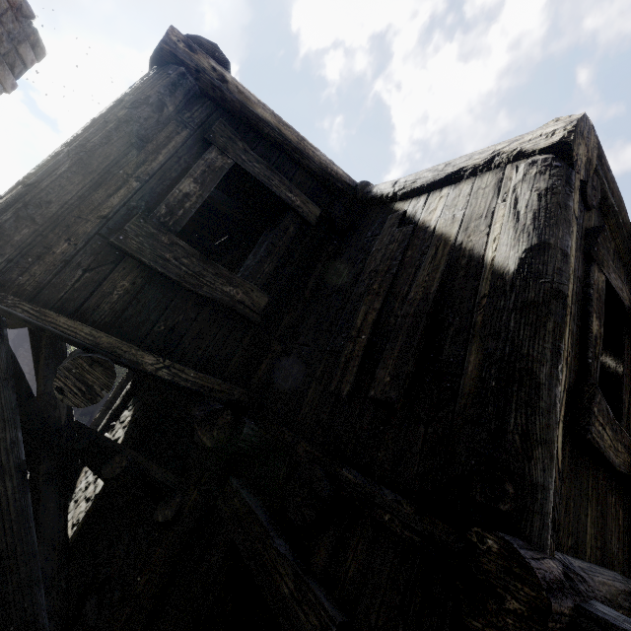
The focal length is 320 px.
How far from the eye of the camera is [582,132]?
207cm

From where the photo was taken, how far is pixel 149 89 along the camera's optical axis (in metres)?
2.59

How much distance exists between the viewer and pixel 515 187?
212 cm

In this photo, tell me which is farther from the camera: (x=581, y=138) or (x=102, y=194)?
(x=102, y=194)

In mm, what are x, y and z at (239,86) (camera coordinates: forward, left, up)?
(3072, 744, 2232)

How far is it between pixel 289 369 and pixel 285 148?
92.7 inches

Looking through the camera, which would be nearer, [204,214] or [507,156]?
[507,156]

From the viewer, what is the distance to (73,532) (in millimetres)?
3928

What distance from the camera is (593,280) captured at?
2068 mm

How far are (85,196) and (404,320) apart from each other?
2466 mm

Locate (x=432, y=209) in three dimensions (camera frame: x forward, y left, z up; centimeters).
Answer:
(278, -103, 93)

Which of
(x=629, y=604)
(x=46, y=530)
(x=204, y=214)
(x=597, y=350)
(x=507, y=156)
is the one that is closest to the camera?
(x=629, y=604)

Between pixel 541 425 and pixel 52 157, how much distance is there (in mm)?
3417

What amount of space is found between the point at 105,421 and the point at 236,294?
17.4 feet

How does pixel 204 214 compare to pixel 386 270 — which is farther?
pixel 204 214

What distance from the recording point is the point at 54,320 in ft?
6.66

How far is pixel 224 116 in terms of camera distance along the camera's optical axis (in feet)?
10.0

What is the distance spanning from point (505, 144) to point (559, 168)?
0.55 meters

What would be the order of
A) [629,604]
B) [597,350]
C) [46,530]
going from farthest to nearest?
1. [46,530]
2. [597,350]
3. [629,604]

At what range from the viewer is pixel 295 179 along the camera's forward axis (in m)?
3.53

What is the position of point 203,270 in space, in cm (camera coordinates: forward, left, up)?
(274, 97, 39)

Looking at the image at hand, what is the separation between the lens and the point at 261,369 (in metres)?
3.02

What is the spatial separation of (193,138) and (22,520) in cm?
315
